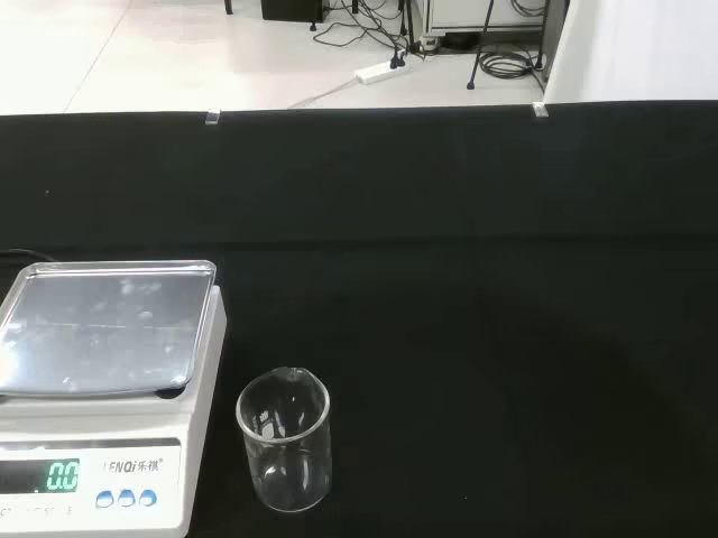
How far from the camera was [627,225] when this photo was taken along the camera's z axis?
32.54 inches

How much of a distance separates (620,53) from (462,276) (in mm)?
1019

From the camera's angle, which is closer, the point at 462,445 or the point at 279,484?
the point at 279,484

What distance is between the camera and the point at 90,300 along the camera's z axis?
621 millimetres

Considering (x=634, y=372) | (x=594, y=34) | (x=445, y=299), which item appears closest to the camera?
(x=634, y=372)

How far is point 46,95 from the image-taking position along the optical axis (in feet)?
8.24

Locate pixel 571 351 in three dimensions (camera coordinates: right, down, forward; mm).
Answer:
(204, 80, 671)

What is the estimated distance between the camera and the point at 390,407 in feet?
2.03

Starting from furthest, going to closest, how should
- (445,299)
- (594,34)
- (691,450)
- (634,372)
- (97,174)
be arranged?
(594,34) → (97,174) → (445,299) → (634,372) → (691,450)

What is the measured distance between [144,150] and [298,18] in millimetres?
2293

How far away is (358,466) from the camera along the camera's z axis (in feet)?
1.88

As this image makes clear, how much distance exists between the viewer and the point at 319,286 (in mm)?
742

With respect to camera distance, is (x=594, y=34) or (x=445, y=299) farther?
(x=594, y=34)

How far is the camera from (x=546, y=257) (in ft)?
2.56

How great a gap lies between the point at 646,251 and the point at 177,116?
680mm

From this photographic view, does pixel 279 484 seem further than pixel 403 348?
No

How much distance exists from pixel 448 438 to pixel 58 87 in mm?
2444

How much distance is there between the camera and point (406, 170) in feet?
3.01

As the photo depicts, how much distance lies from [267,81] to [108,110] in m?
0.59

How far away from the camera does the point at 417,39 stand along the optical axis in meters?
2.82

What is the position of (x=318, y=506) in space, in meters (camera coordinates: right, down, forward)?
(-0.035, 0.187, 0.544)

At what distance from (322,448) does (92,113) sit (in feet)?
2.42

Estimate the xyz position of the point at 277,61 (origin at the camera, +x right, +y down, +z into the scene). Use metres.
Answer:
(-0.339, -0.840, 2.758)
